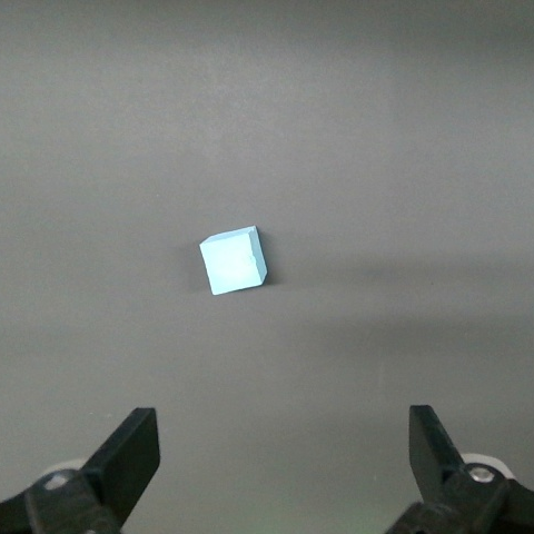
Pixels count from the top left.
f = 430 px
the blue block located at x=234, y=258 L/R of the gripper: Left.
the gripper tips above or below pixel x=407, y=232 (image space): Below.
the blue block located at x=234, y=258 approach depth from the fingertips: 33.5 cm.
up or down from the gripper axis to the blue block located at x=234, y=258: Up.
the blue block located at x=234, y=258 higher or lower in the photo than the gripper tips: Higher.
